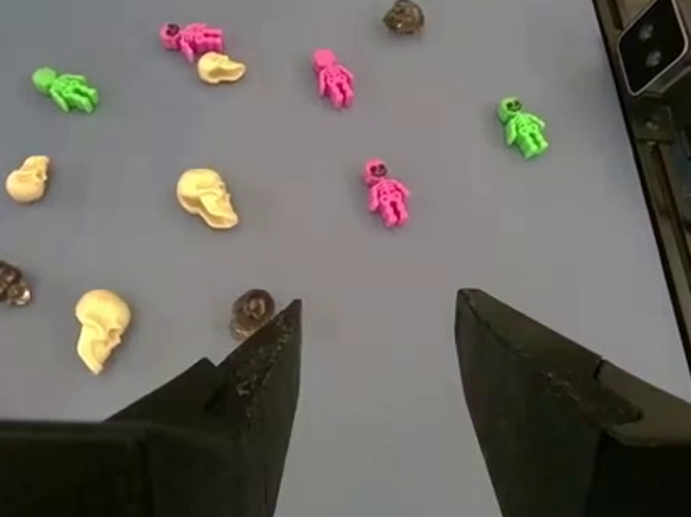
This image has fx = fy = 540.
Q1. A list of the two items meant to run from right to left was accidentally written left to right. Which item heads that mistaken list, the pink skeleton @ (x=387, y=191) or the pink trinket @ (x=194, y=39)?
A1. the pink trinket

Q2. A tool is carried from the pink skeleton straight over to the cream skull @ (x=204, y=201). Does it head left or right in the picture?
A2. left

Q3. Relative to the pink trinket, is steering to the right a move toward or away from it?
A3. away from

